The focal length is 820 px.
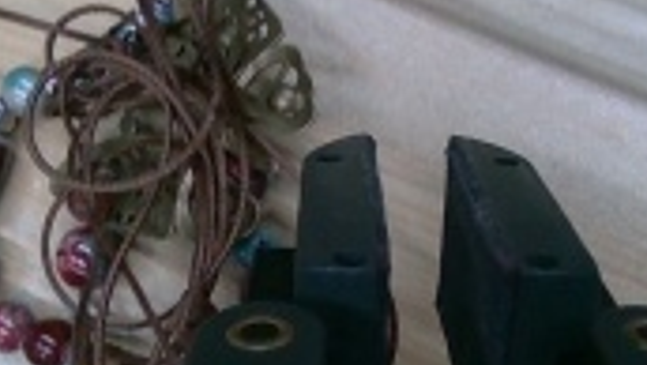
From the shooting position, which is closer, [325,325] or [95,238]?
[325,325]

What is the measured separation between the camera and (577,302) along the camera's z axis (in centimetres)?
7.3

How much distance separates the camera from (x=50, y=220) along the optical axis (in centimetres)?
12.9

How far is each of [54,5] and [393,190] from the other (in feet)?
0.22

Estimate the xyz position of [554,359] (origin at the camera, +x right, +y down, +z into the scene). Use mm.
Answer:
(21, 16, 75)

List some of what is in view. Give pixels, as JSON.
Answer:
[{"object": "bracelet", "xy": [92, 178]}]

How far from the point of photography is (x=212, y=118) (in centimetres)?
11.9

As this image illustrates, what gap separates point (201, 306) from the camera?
11.9 centimetres

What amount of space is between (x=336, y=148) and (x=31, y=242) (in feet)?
0.18

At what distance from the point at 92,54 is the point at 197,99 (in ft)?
0.06

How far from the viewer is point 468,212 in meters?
0.09

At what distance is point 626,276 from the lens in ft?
0.41

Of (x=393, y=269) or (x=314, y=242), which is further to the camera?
(x=393, y=269)

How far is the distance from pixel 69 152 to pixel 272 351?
71 mm

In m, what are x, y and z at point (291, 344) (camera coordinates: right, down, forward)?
(-0.003, 0.014, 0.070)

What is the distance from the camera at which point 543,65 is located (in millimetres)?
131

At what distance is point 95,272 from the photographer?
12.6cm
